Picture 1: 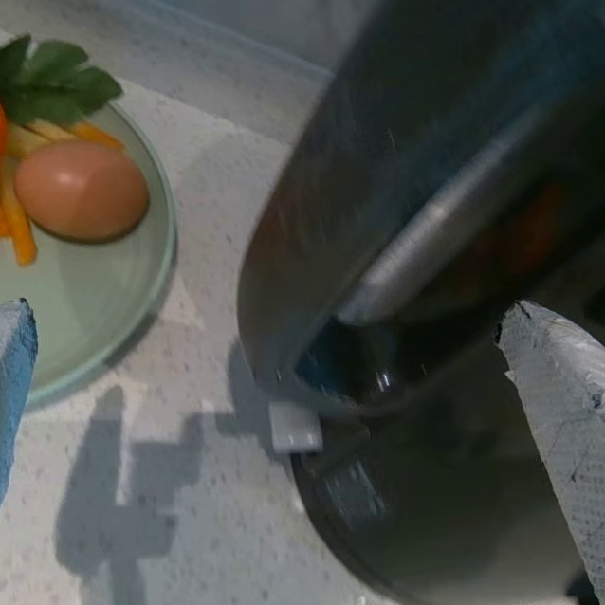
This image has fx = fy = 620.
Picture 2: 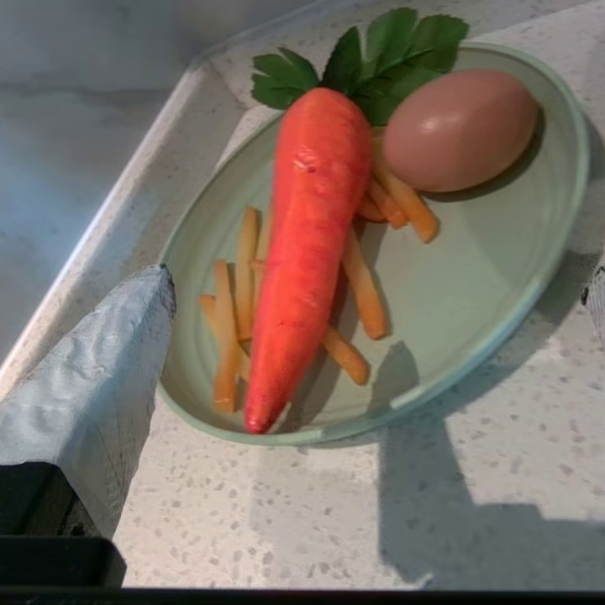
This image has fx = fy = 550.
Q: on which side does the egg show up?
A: Right.
